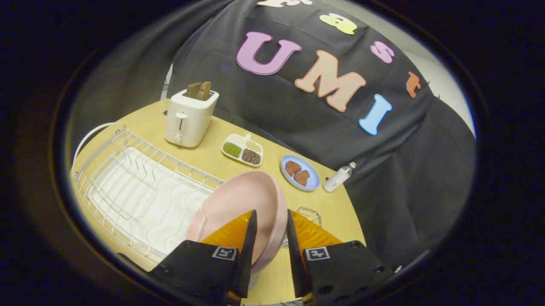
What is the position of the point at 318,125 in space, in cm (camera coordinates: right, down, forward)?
(26.3, -23.1, 78.7)

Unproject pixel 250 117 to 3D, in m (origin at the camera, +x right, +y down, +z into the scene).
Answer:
(-0.141, -0.280, 0.783)

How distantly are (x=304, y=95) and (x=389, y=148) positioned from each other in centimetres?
80.5

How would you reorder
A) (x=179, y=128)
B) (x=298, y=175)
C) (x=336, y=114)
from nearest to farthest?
(x=179, y=128) < (x=298, y=175) < (x=336, y=114)

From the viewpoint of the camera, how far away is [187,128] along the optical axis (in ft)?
1.158

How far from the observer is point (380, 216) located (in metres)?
0.740

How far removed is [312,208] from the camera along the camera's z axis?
48.0 cm

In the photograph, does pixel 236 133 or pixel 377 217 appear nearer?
pixel 236 133

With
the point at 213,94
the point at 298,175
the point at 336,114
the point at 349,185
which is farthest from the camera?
the point at 349,185

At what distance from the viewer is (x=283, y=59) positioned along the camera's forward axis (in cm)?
55.2

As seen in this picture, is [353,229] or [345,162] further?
[345,162]

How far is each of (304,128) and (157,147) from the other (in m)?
0.755

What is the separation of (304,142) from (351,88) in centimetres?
49.9

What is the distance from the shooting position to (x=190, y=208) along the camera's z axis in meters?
0.250

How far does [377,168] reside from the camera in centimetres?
91.0

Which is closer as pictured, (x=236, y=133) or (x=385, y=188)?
(x=236, y=133)

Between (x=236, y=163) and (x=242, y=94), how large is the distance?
486mm

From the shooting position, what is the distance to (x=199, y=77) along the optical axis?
59.7 cm

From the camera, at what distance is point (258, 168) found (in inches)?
20.39

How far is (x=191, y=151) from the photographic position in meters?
0.409

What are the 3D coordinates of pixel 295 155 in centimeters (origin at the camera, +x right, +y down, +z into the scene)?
(10.9, -2.1, 73.9)

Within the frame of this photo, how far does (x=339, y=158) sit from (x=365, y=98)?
19.89 inches

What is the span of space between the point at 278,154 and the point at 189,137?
403 mm
